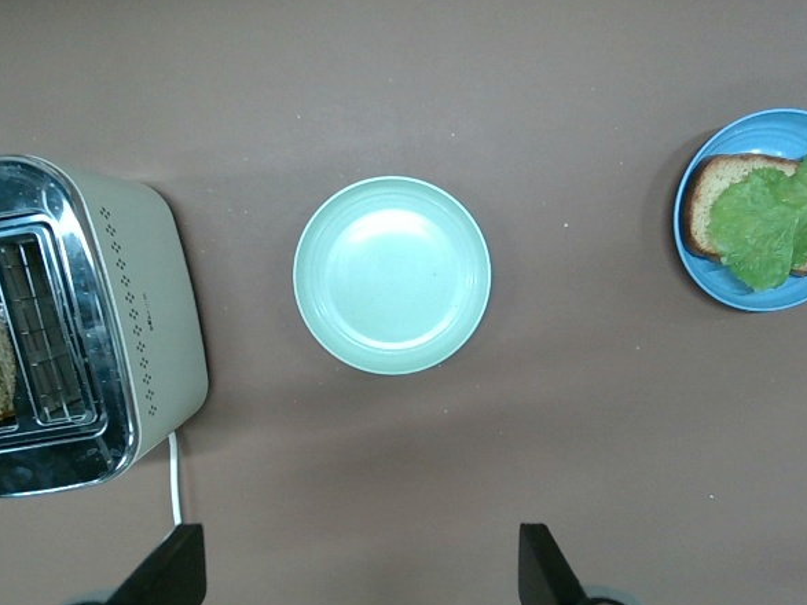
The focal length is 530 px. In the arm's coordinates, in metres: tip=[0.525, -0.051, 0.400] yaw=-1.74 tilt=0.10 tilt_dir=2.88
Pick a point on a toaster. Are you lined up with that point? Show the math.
Toaster: at (70, 250)
Going straight down, the gripper lands at: (391, 320)
Gap right in the image ≈ -0.222 m
Gap up in the image ≈ 0.082 m
Image right, in the arm's axes = (cos(yaw), sin(yaw)) = (cos(-1.74), sin(-1.74)) = (-0.168, -0.986)
Image up, in the arm's axes = (-sin(yaw), cos(yaw)) = (0.986, -0.168)
Move = gap right · image right + gap up · image up = -0.222 · (-0.168, -0.986) + 0.082 · (0.986, -0.168) = (0.118, 0.205) m
Goal = tip + move = (0.525, -0.051) + (0.118, 0.205) = (0.643, 0.154) m
Distance to move = √(0.118² + 0.205²) = 0.237 m
Lined up (within 0.02 m)? 0.237 ≥ 0.02, so no
